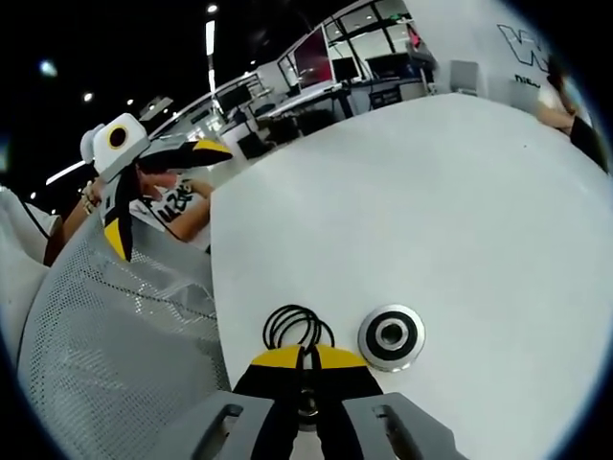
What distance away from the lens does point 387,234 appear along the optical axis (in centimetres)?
18.2

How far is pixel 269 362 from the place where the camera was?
81 mm

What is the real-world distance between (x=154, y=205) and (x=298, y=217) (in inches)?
23.10

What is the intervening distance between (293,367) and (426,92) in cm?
260.1

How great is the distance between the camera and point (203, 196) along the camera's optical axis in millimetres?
663

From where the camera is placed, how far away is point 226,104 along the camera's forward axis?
264.6 cm

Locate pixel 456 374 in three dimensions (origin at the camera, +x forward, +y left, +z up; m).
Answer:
(0.081, -0.093, -0.081)

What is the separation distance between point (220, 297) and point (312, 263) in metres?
0.11

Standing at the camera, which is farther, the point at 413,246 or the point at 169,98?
the point at 169,98

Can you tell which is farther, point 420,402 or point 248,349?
point 248,349

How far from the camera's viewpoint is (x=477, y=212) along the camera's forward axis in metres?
0.15

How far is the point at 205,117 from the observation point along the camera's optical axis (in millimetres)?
3857

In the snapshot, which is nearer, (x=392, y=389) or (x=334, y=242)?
(x=392, y=389)

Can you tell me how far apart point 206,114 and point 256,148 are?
224.7 cm

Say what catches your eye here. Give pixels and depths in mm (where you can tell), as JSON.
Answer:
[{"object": "rubber rings", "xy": [297, 328]}, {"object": "metal wheel", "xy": [391, 336], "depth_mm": 104}, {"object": "white table", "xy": [431, 192], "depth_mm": 198}]

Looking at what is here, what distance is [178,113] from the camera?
352.9cm

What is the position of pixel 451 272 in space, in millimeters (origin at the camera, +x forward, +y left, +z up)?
(130, -113, -22)

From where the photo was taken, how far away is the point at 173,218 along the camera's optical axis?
0.58 metres
